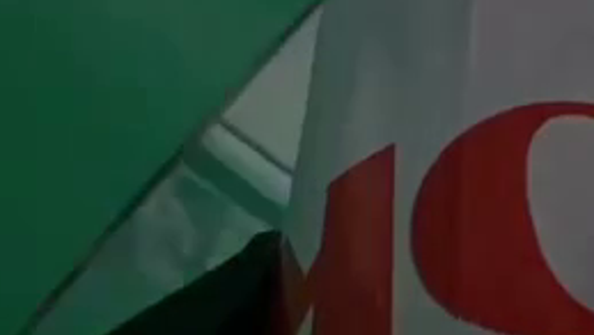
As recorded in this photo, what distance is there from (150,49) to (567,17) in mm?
195

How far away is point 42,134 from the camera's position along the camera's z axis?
11.33 inches

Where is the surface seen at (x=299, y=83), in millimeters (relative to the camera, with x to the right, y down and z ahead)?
(2, -30, 271)

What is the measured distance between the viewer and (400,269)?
7.4 centimetres

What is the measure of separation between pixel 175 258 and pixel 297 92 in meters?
0.084

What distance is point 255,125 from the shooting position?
0.278 m

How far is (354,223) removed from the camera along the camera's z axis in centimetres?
8.3

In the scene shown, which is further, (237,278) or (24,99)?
(24,99)

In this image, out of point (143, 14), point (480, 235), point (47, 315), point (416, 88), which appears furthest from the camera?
point (47, 315)

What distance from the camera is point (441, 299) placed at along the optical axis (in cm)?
6.9

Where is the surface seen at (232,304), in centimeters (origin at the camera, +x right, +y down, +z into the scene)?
(-0.6, 1.5, 8.3)

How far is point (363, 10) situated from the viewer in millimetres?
115

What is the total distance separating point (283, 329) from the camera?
0.271ft

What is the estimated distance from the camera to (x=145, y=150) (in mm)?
287

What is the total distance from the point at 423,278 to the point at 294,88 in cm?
20.4

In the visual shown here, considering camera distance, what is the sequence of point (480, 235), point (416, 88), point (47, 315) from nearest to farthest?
1. point (480, 235)
2. point (416, 88)
3. point (47, 315)

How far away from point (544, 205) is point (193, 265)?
0.802ft

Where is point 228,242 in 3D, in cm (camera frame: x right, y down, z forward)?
(-2.5, 2.9, 30.0)

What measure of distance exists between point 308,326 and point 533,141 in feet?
0.103

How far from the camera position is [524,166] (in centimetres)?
7.6

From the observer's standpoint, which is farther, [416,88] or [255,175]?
[255,175]

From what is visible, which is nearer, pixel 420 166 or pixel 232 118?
pixel 420 166
